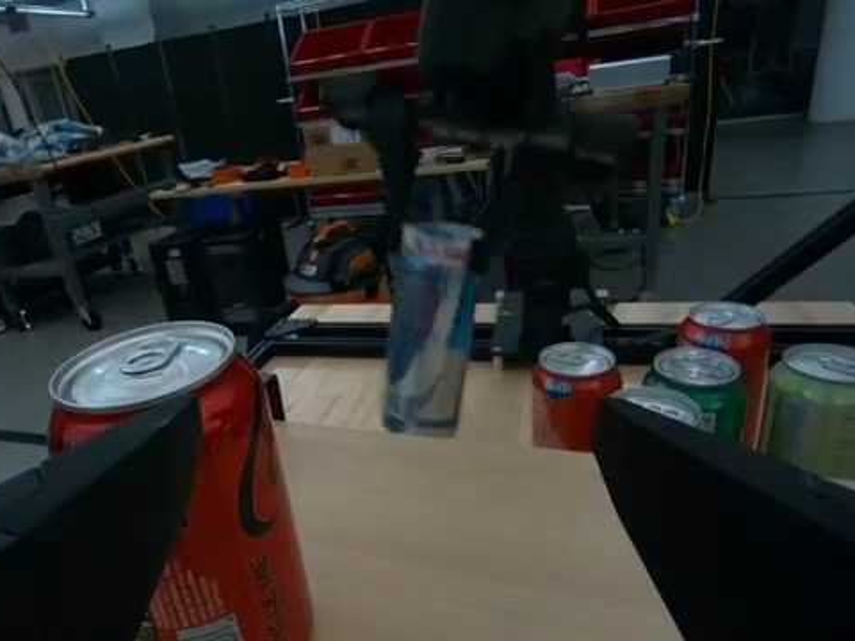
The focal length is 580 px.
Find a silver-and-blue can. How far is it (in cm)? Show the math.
Location: (437, 283)
Opposite edges: (390, 323), (473, 333)
Apparent size = √((473 − 390)² + (333 − 323)²) = 84 px
True size ≈ 5.2 cm
Depth = focal length × true size ÷ apparent size = 580 × 5.2 ÷ 84 = 35.9 cm
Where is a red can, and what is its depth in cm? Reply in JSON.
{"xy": [230, 595], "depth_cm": 17.4}
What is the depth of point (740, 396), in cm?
38.7
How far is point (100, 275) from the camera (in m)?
4.26
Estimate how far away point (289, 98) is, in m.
3.84
